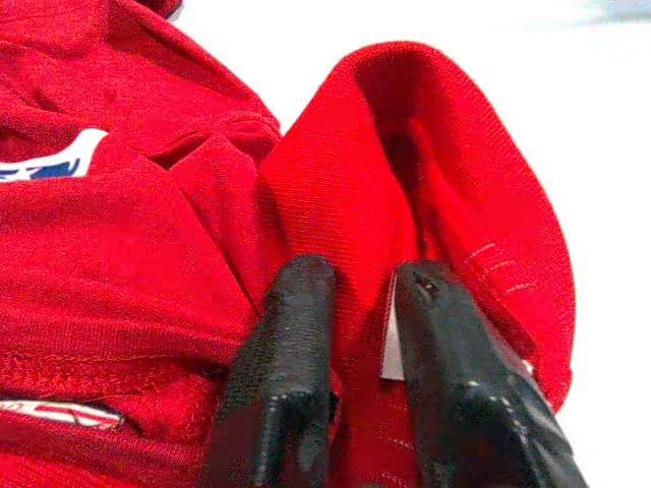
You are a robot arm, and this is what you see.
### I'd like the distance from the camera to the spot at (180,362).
94 mm.

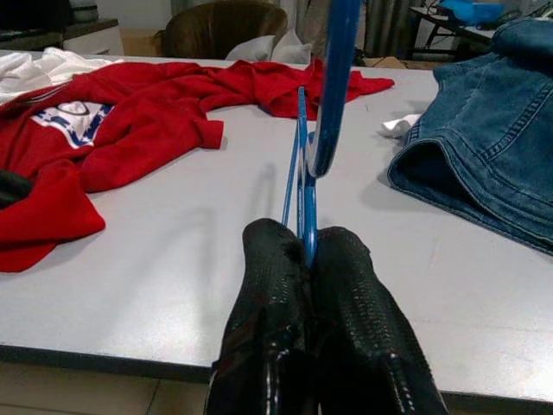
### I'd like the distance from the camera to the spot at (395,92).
605 mm.

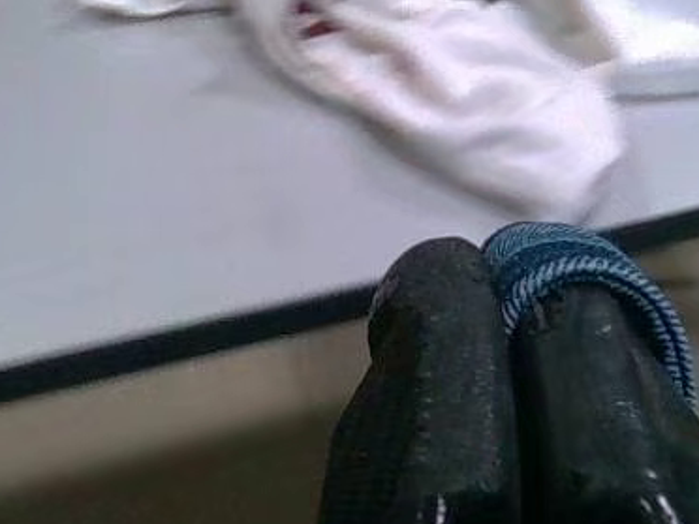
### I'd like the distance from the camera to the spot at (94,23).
436 mm.

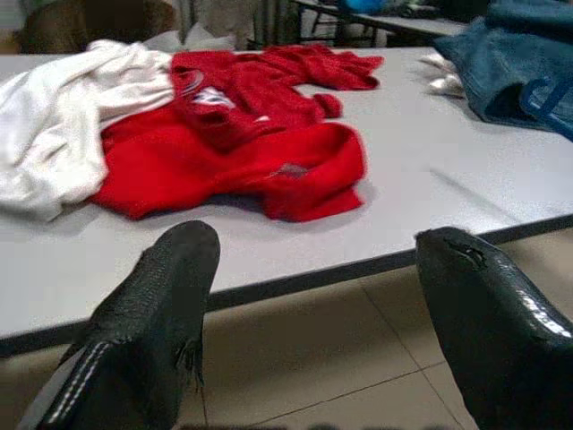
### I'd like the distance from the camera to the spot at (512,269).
71 mm.

